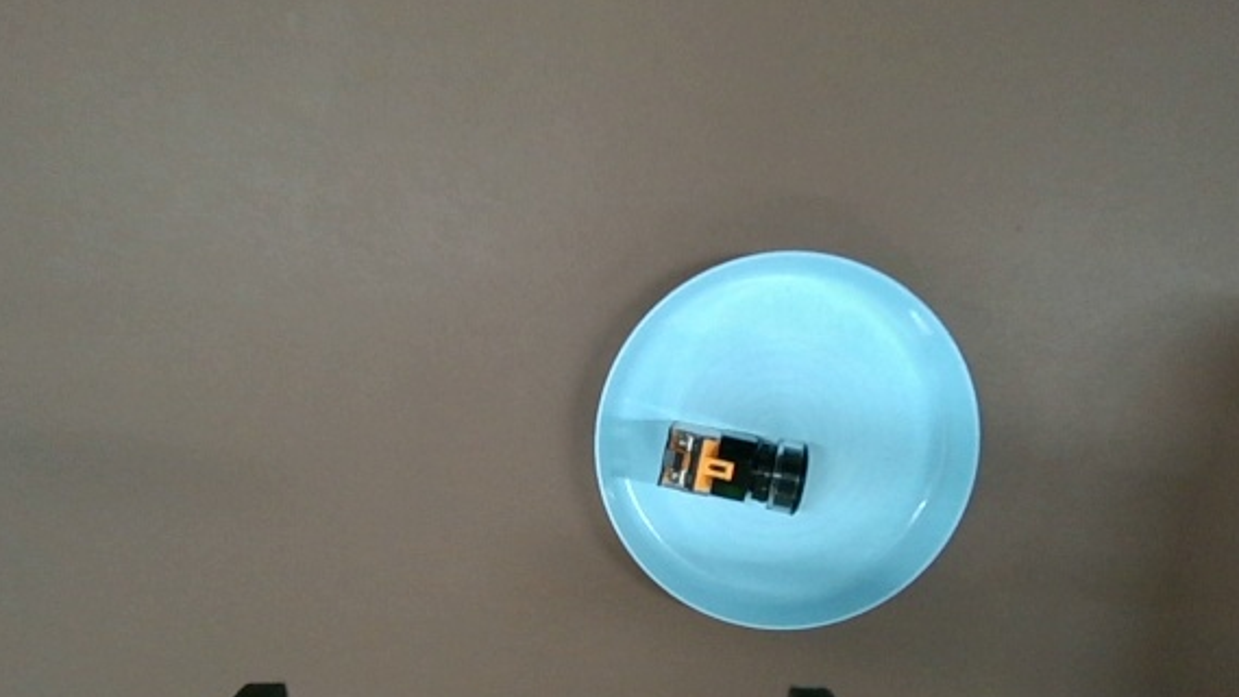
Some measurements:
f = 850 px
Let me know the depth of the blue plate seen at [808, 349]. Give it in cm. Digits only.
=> 41.9
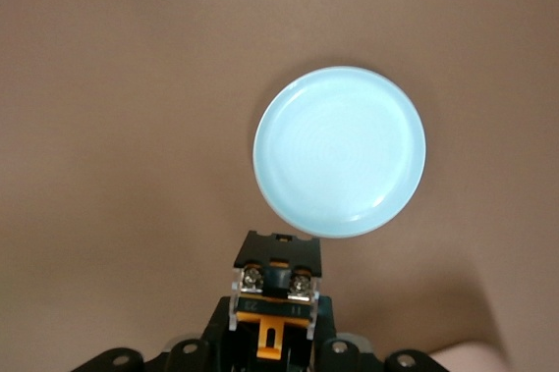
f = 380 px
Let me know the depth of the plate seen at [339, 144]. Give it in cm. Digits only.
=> 42.4
